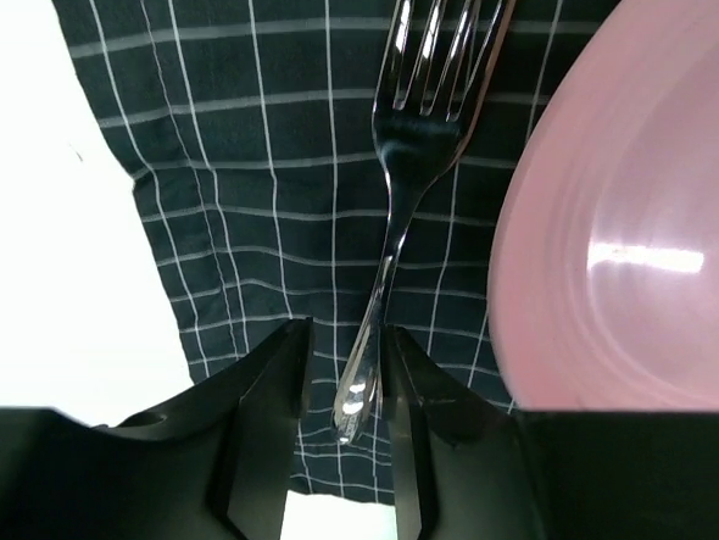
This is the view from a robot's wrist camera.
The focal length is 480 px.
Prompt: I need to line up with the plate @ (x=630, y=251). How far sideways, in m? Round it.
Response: right: 0.08m

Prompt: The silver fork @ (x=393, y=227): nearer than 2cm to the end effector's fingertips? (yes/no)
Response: no

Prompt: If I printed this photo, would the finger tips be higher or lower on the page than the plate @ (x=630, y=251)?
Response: lower

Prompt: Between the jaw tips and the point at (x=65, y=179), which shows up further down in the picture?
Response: the jaw tips

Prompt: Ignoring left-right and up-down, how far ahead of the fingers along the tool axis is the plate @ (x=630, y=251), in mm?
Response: about 7mm

